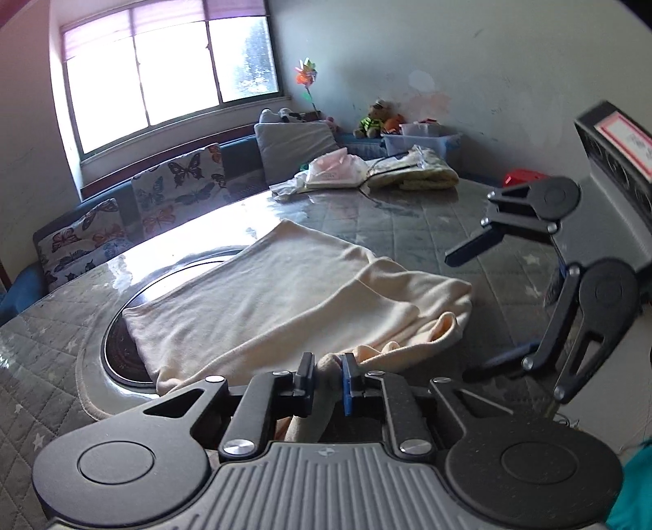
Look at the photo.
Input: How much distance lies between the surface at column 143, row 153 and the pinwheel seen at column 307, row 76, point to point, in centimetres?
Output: 146.7 cm
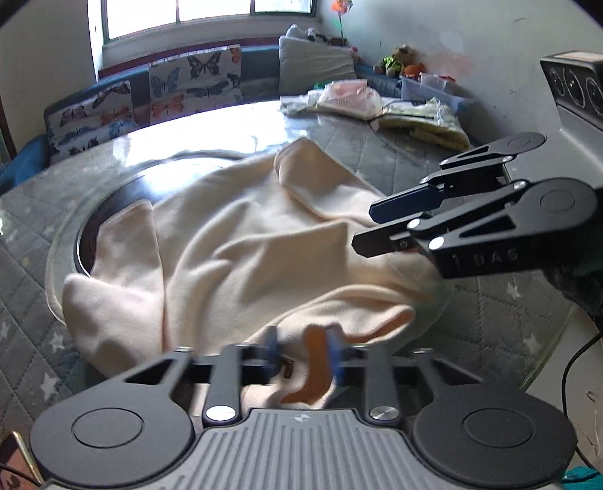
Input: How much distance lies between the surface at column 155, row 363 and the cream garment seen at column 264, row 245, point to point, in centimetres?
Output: 17.0 cm
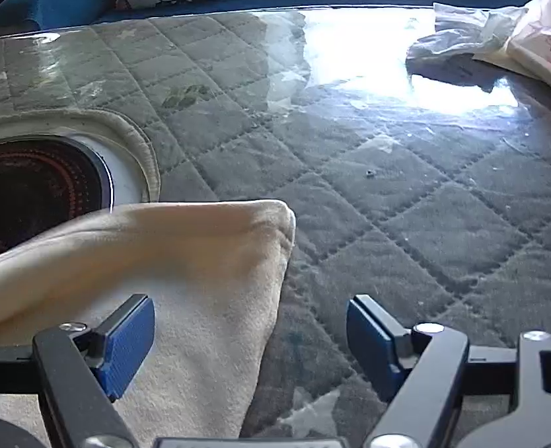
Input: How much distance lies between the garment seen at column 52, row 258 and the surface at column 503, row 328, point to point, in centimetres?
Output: 18.0 cm
